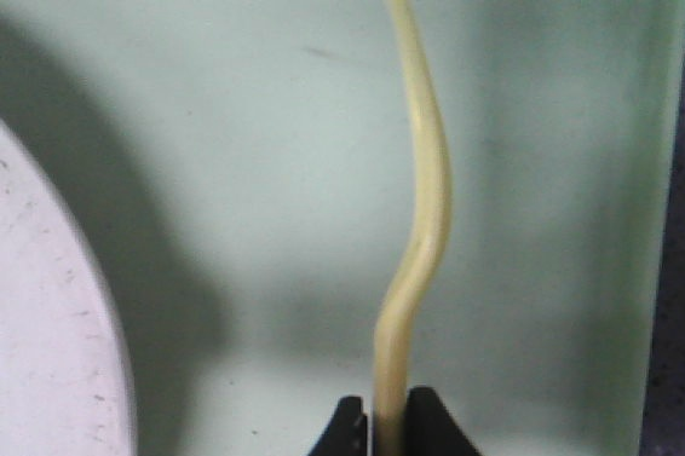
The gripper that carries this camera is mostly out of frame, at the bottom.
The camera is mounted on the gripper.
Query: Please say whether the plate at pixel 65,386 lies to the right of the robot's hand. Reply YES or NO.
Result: NO
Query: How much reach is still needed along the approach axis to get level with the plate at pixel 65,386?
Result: 35 mm
